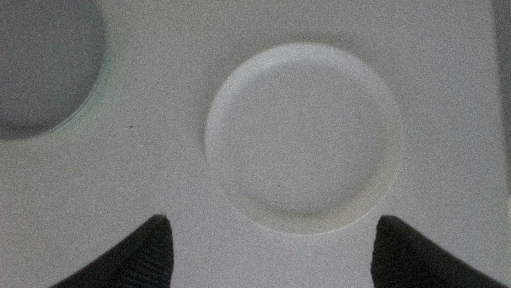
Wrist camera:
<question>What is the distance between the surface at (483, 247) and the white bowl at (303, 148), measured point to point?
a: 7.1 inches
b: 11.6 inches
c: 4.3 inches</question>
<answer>a</answer>
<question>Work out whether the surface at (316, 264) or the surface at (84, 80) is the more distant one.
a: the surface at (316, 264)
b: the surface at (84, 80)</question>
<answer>b</answer>
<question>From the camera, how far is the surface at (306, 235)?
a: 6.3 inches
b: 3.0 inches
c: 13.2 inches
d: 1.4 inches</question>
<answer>c</answer>
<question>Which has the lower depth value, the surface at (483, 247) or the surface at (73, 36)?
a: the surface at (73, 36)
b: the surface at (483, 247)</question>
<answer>b</answer>
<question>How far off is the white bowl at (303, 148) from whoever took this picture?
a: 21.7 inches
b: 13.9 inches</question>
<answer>b</answer>
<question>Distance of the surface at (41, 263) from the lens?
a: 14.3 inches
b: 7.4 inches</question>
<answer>a</answer>
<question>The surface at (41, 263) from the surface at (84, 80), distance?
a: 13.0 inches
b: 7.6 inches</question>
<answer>b</answer>
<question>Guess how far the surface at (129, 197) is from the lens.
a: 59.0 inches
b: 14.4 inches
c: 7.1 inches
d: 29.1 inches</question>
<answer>b</answer>
